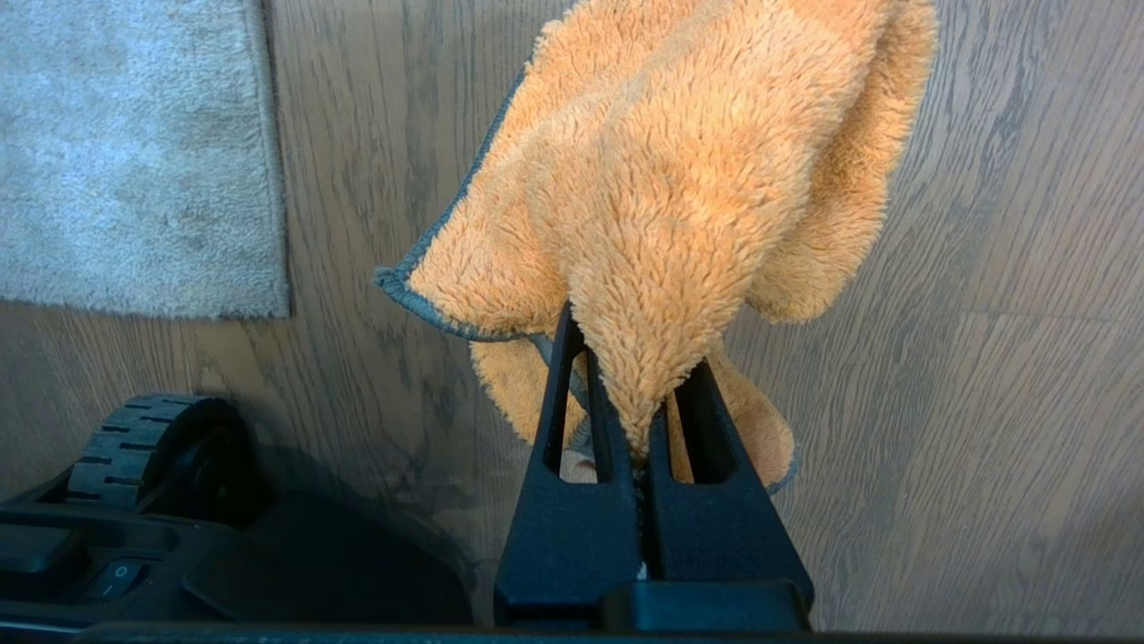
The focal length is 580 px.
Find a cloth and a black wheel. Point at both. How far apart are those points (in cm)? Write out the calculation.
Cloth: at (145, 229), depth ≈ 42.2 cm
Black wheel: at (153, 427), depth ≈ 41.3 cm
Offset in the image plane ≈ 14.6 cm
Depth offset = 42.2 − 41.3 = 0.9 cm
Distance = √(offset in the image plane² + depth offset²) = √(14.6² + 0.9²) = 14.6 cm
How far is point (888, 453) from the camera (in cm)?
49.9
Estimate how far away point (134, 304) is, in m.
0.439
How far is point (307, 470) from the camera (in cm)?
52.8
